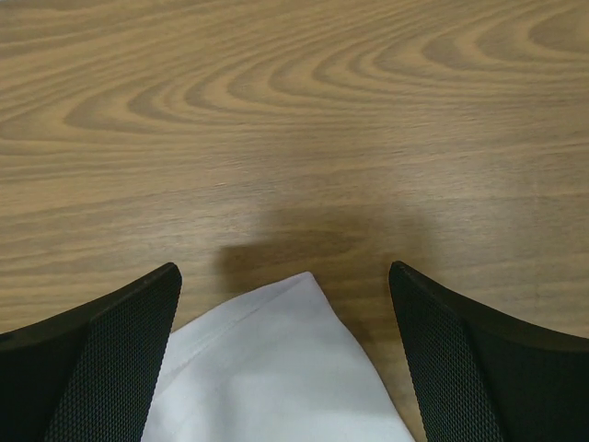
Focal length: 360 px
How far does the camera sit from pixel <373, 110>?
About 16 centimeters from the camera.

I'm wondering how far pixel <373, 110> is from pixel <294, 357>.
Just about 12 centimeters.

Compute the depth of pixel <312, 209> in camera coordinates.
Somewhere near 16 centimeters.

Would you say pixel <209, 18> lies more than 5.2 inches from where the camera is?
yes

